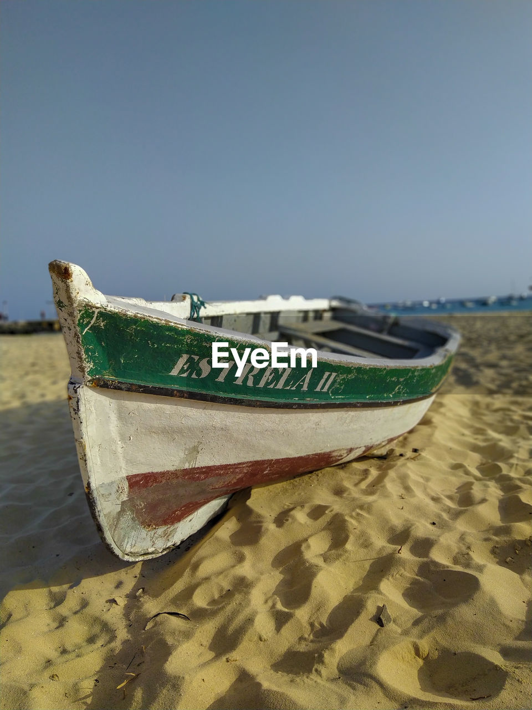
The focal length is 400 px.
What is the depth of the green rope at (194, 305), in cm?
291.4
